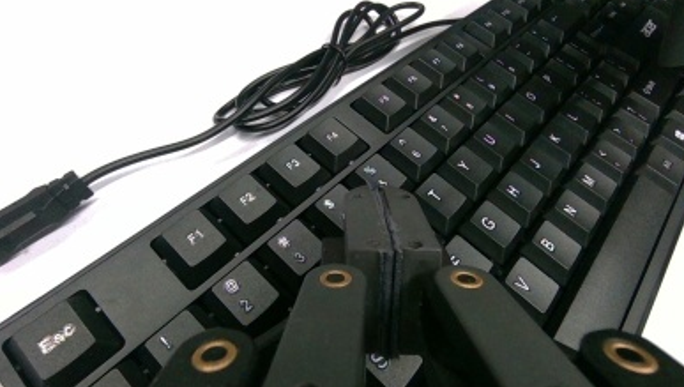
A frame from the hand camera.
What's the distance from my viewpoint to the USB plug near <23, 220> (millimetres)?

around 114 millimetres

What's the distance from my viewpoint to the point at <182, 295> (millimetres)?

around 100 millimetres

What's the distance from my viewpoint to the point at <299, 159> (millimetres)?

around 126 millimetres

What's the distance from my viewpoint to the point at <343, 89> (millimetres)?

around 181 millimetres

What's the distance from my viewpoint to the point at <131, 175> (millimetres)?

around 139 millimetres

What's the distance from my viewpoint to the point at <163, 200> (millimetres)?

around 135 millimetres

